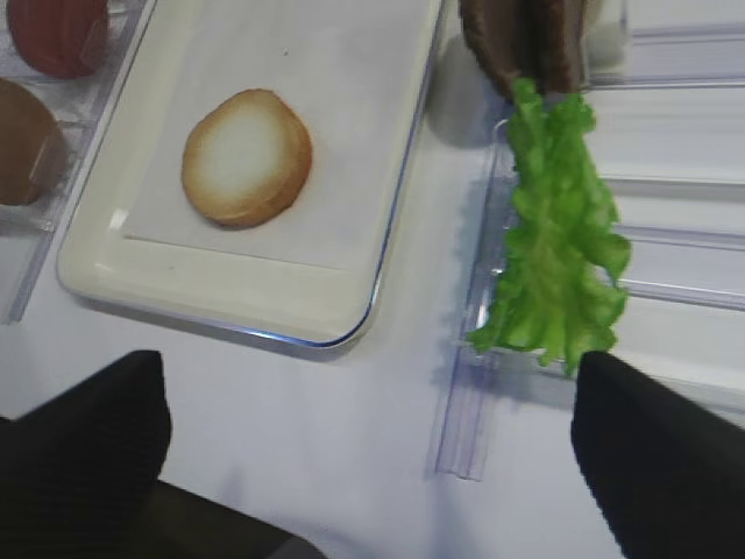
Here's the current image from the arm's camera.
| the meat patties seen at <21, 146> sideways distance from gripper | 26.7 centimeters to the left |
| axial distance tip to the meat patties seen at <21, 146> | 33.6 centimeters |
